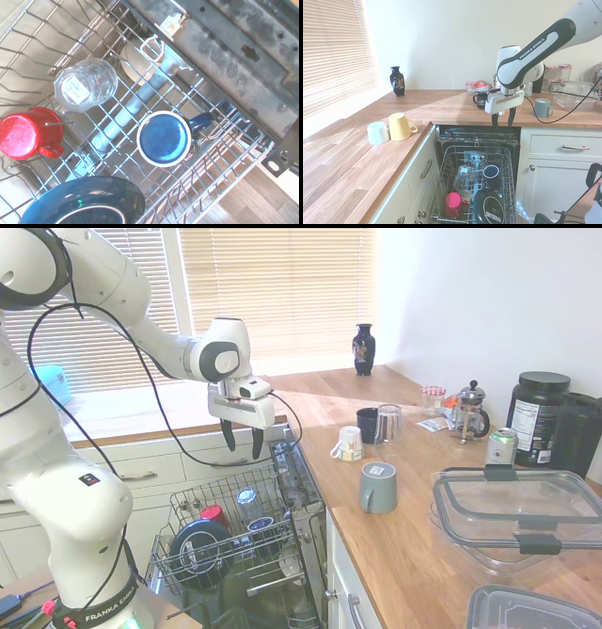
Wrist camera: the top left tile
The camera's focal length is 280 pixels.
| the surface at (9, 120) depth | 46.4 centimeters |
